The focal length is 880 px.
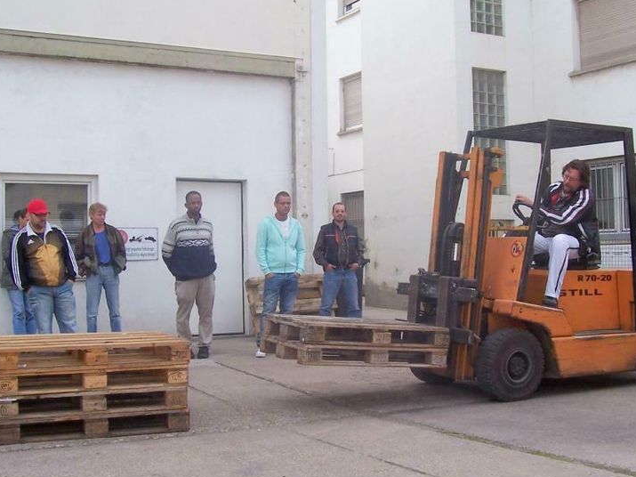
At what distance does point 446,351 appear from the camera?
744 centimetres

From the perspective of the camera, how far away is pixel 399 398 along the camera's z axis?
25.9 ft

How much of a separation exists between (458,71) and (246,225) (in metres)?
5.90

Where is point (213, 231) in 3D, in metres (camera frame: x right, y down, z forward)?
(-1.39, -0.09, 11.82)

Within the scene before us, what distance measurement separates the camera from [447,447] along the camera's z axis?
5.97m

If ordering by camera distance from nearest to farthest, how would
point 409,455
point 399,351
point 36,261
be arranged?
1. point 409,455
2. point 399,351
3. point 36,261

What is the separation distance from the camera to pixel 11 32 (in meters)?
10.6

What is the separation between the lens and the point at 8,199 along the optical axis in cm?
1067

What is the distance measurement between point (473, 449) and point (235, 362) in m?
4.50

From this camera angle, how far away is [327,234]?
10045mm

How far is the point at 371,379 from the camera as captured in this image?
29.4ft

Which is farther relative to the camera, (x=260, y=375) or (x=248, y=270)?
(x=248, y=270)

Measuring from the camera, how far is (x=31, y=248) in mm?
8952

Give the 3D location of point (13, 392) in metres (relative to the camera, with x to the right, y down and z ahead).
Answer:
(-2.07, 1.05, 6.02)

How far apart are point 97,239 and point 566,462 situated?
6284mm

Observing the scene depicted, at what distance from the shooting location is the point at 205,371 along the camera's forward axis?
9.28m

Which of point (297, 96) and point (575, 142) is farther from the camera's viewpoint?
point (297, 96)

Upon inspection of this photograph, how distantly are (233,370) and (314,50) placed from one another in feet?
16.9

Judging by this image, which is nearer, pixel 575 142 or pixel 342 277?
pixel 575 142

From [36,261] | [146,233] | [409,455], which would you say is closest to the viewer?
[409,455]

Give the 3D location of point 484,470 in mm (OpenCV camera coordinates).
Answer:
(1024, 1427, 5344)

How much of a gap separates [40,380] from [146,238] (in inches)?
200

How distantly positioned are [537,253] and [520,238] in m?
0.44
